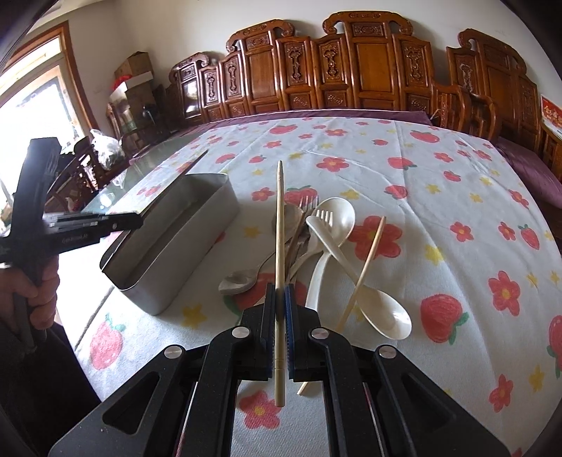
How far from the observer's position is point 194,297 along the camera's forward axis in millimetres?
220

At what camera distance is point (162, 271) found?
0.20 metres

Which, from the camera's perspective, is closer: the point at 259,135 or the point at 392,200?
the point at 392,200

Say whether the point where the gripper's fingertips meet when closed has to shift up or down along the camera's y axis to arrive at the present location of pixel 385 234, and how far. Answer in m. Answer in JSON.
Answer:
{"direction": "up", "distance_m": 0.040}

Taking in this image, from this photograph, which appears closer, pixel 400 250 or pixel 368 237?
pixel 400 250

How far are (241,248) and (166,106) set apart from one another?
82.57 inches

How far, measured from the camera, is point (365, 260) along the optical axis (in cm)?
21.0

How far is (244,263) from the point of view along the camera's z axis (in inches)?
9.50

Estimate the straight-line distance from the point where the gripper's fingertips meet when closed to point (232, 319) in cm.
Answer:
9.0

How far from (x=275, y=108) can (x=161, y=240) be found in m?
1.26

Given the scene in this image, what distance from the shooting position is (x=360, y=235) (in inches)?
9.24

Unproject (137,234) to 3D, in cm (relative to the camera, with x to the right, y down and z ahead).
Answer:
(-21.6, -0.4, 27.7)

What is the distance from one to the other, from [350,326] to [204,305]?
0.15 meters

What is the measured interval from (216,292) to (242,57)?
156.8 cm

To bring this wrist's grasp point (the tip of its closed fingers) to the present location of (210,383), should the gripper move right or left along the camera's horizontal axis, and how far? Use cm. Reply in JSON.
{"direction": "left", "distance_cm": 2.2}

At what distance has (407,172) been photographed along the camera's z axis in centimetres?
30.4

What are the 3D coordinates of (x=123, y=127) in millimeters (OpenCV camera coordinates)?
(-1425, -1002, 1400)

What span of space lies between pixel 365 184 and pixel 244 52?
145.0cm

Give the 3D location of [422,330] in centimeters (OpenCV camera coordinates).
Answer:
(12.2, 8.0, 14.3)

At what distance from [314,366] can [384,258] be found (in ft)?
0.56

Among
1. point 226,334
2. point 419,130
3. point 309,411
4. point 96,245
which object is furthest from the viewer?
point 419,130

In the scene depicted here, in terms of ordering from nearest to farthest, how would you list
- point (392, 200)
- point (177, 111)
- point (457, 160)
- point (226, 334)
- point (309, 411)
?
1. point (226, 334)
2. point (309, 411)
3. point (392, 200)
4. point (457, 160)
5. point (177, 111)

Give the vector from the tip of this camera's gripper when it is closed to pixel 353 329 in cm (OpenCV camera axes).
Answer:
(6.1, 4.1, 3.4)

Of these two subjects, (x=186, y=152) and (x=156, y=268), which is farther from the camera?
(x=186, y=152)

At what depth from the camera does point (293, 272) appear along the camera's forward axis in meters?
0.21

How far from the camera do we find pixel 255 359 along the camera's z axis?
0.229ft

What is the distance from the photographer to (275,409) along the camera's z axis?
0.13 m
